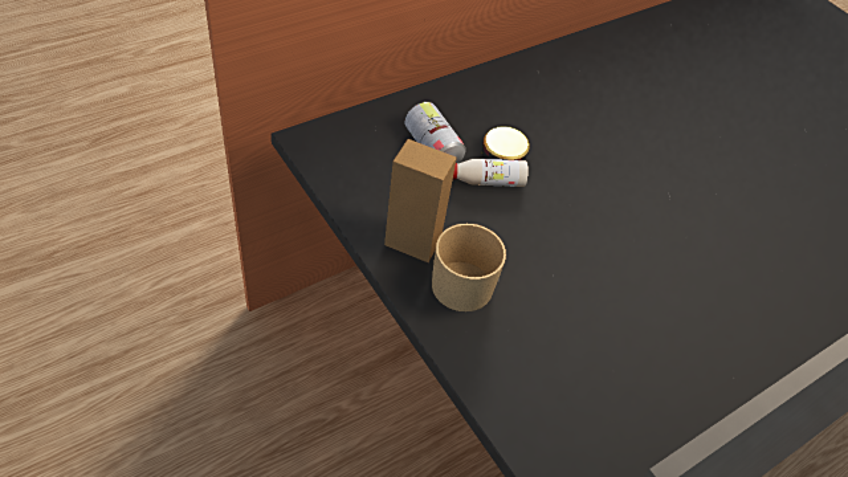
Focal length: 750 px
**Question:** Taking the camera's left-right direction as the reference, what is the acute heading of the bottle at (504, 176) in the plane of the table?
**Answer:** 2°

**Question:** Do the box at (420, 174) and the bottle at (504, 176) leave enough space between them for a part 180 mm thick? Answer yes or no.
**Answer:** no

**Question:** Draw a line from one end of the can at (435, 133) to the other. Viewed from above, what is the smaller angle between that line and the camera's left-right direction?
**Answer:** 62°

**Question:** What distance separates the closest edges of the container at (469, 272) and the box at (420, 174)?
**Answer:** 16 mm

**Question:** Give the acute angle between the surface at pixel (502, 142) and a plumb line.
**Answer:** 90°

